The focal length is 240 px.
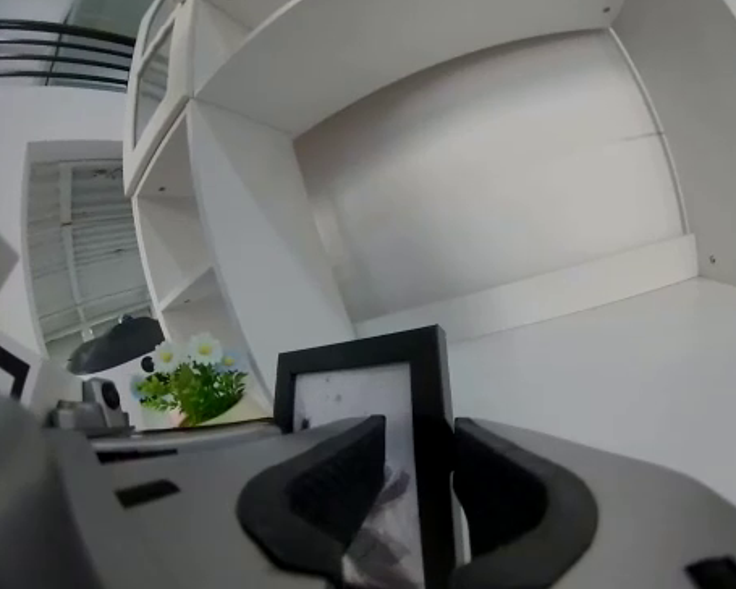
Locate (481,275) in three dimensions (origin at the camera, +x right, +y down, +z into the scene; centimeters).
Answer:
(21.3, -3.7, 42.6)

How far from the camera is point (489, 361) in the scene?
365mm

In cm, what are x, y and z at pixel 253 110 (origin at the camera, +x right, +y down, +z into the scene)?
(-21.7, -32.2, 37.1)

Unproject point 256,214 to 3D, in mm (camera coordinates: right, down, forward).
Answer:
(-177, -124, 370)

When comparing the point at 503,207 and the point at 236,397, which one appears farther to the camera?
the point at 503,207

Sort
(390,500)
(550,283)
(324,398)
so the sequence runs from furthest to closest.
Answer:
(550,283), (324,398), (390,500)

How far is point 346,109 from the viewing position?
1.630ft

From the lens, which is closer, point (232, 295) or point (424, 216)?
point (232, 295)

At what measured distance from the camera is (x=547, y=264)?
0.362m

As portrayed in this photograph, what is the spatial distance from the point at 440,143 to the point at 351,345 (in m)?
0.454

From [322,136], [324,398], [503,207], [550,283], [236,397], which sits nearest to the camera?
[324,398]

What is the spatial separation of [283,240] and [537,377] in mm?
482

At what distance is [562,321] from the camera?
0.304 meters

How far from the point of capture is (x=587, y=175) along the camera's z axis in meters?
0.295

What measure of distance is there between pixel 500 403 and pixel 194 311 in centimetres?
59.9

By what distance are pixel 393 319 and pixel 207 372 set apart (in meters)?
0.321

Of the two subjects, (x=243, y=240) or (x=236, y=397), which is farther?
(x=243, y=240)

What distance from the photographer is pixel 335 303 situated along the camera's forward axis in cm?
47.8

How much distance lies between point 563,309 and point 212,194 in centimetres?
56.2

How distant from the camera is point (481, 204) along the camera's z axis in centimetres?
40.5

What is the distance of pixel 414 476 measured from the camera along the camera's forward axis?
0.098m

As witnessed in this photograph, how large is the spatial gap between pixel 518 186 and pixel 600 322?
0.278 meters

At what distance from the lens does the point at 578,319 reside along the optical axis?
0.947ft
